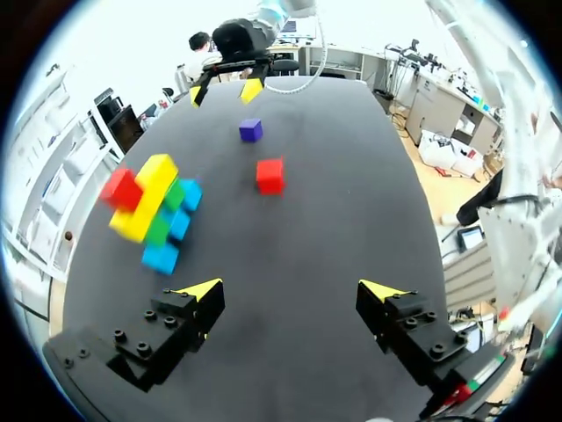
Q: Taking x to grow rightward, would the offset dx = x_centre - x_object for the blue cube at [161, 258] be positive or negative?
A: positive
Q: If the purple cube at [250, 127] and the blue cube at [161, 258] swapped places, would the purple cube at [250, 127] look bigger to the camera afterward?
A: yes
Q: Someone ordered these by distance from the lens, farthest first: the purple cube at [250, 127], then the green cube at [176, 193]. Is that correct or wrong?
A: correct
Q: If the blue cube at [161, 258] were slid straight up to the top edge of the photo, would it still be in the right half?
A: no
Q: If a loop walks image rows from top to bottom, which of the blue cube at [161, 258] or the green cube at [176, 193] does it hit last?
A: the blue cube
